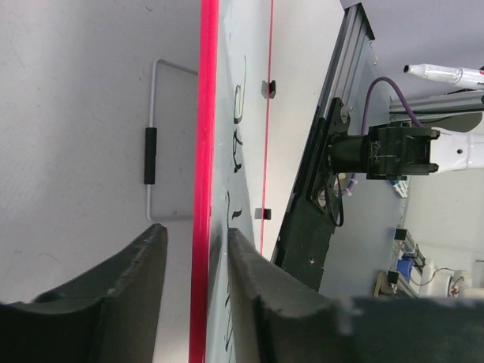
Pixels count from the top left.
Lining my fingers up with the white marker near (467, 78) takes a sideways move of 14 centimeters to the right.
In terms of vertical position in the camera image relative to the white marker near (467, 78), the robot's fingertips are further down.
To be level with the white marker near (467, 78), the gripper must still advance 8 centimeters.
